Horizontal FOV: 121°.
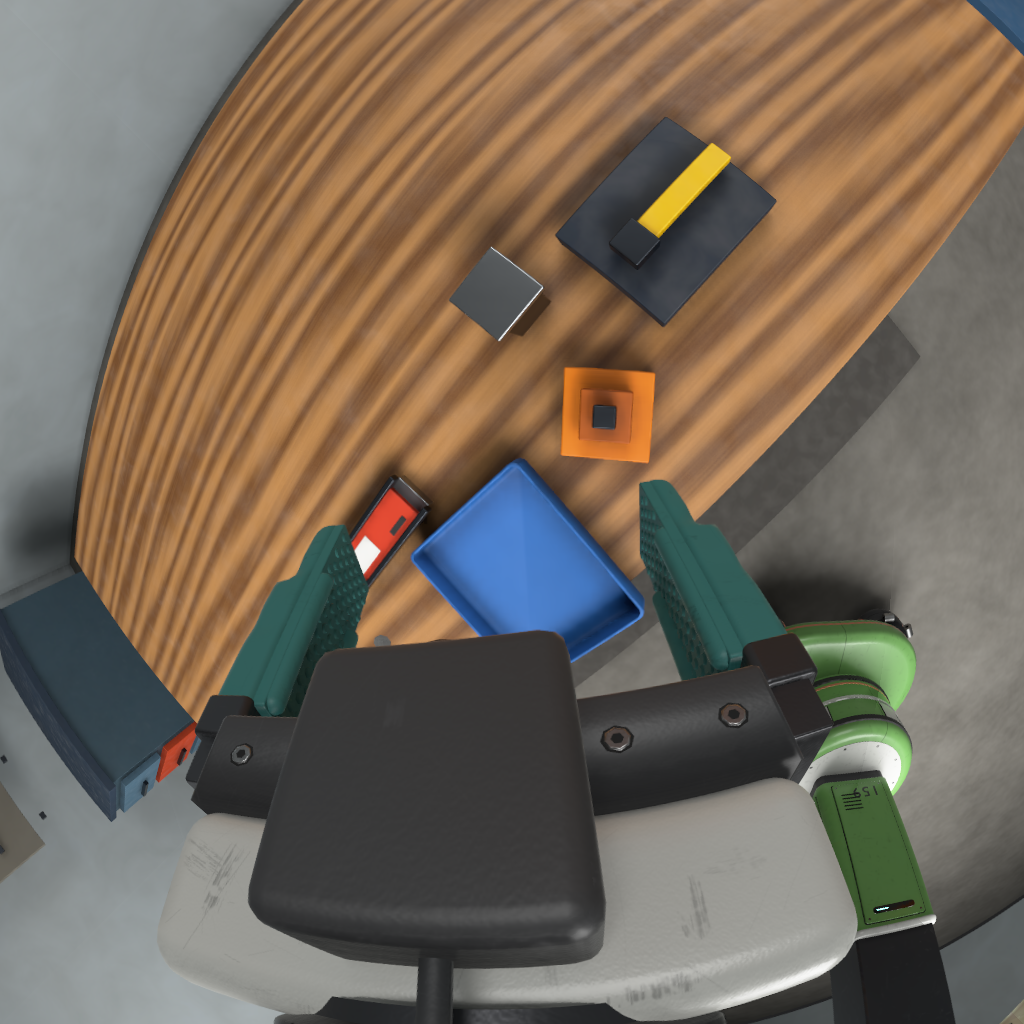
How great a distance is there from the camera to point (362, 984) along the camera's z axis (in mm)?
35

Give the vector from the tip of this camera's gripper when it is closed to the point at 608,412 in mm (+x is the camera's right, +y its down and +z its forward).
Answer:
(94, -100, 274)

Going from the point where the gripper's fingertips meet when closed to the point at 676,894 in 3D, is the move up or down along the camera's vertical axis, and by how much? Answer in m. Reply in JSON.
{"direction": "down", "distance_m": 0.035}

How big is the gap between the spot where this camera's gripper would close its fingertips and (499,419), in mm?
386

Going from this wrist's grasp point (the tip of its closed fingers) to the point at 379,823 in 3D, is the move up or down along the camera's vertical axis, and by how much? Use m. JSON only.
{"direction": "down", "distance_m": 0.018}

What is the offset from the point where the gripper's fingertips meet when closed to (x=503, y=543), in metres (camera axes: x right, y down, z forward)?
(-0.004, 0.028, 0.405)

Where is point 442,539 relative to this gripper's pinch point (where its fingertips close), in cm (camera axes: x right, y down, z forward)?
(-7.8, 2.4, 42.6)

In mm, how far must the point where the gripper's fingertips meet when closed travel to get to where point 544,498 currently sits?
347

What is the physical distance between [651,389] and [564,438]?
100mm

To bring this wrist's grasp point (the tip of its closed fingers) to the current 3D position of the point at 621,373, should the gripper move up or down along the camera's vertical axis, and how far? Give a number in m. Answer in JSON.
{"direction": "up", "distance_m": 0.143}

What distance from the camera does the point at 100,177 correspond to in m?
1.10

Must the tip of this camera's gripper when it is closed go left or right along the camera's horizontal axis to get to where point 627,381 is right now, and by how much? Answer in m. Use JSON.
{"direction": "right", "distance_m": 0.117}

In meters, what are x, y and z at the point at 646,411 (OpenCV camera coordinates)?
(0.131, -0.098, 0.454)

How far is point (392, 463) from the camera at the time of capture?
57.9 centimetres

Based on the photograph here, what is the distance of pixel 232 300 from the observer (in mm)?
582

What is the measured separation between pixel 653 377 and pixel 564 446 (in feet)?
0.37

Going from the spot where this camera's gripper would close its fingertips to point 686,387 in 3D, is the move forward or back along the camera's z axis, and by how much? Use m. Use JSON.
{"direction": "forward", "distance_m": 0.306}

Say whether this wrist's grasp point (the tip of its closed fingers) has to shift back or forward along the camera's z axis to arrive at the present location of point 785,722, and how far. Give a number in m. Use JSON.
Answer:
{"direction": "back", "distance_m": 0.099}

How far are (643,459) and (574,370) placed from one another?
4.37 inches

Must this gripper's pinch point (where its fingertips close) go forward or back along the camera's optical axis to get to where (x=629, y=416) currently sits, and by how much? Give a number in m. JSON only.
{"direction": "forward", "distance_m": 0.283}
